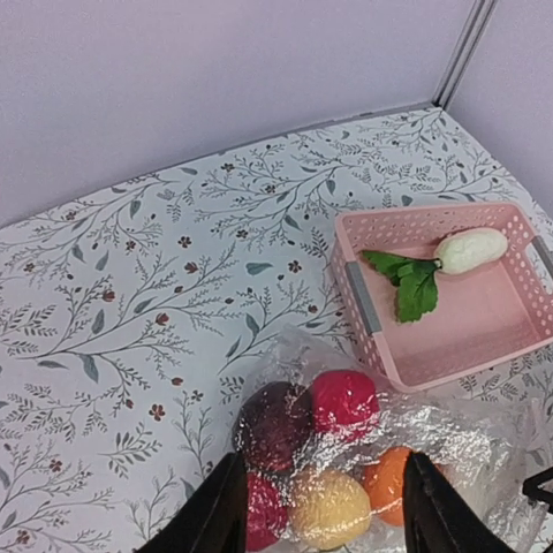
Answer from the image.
### would 0.21 m of forward travel leave the gripper short of the food near [330, 504]
True or false?
false

### L/R offset to the food near [330, 504] from the tips?
The horizontal offset in the image from the tool tip to the food near [330, 504] is 0.004 m to the right.

### wrist camera vertical offset from the tool axis to the food near [330, 504]
Viewed through the wrist-mounted camera, the food near [330, 504] is displaced vertically from the gripper's boresight by 0.209 m down.

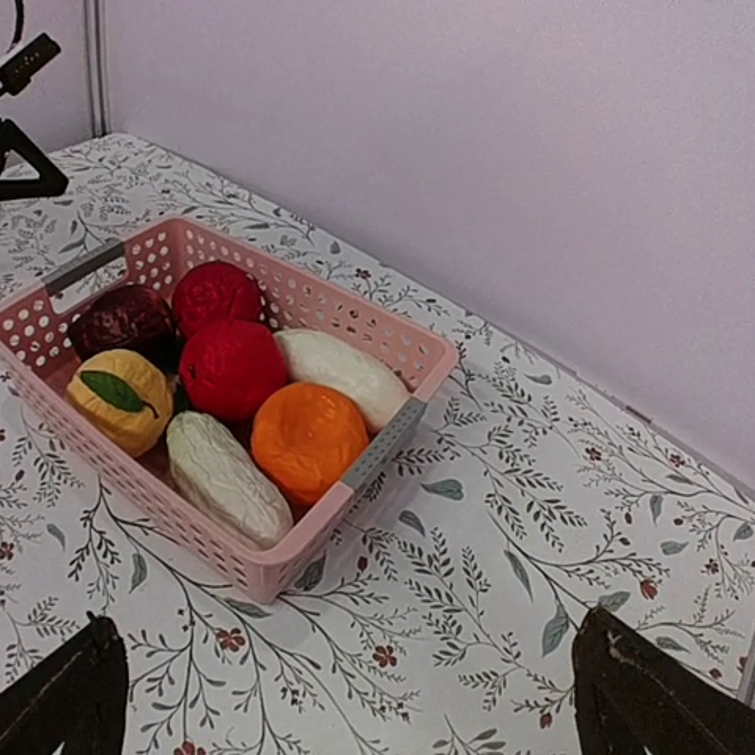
### would 0.1 m of forward travel leave the gripper short of the pink basket near [27, 329]
True or false?
true

### L/R offset to the pink basket near [27, 329] from the tips?
The horizontal offset in the image from the tool tip to the pink basket near [27, 329] is 0.245 m to the left.

